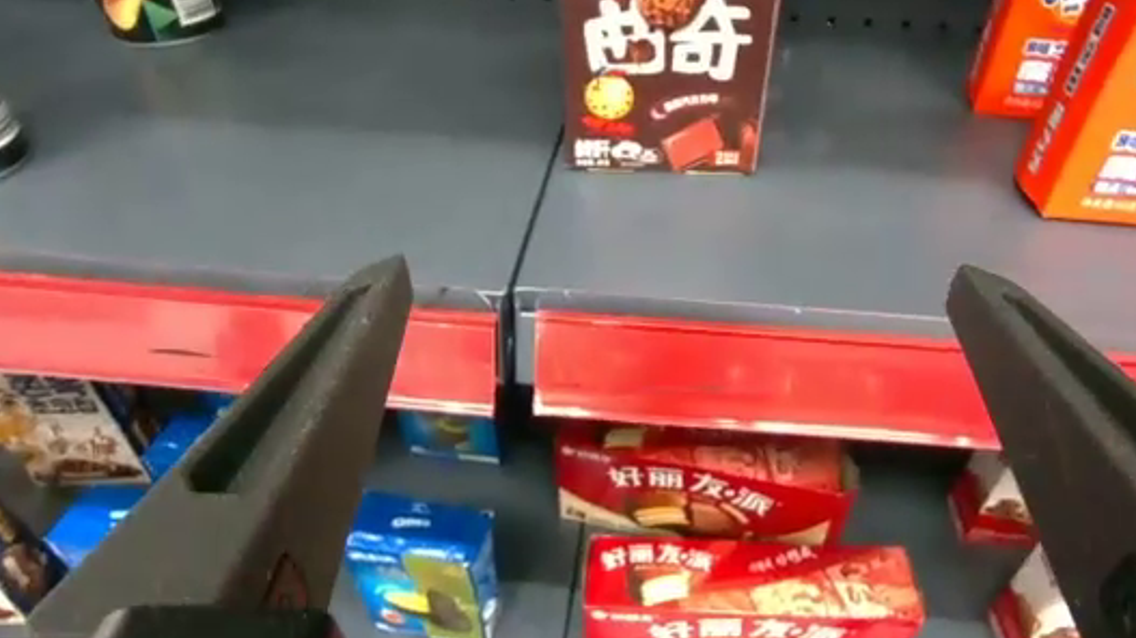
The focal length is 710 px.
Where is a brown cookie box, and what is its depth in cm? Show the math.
Position in the image: (671, 35)
Edges: (568, 45), (772, 45)
Size in pixels = 772 - 568 = 204 px
Real size ≈ 8.2 cm
Distance from the camera = focal length × real size / size in pixels = 710 × 8.2 / 204 = 28.5 cm
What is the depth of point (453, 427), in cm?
63.9
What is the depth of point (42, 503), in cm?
62.2
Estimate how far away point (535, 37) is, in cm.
43.3
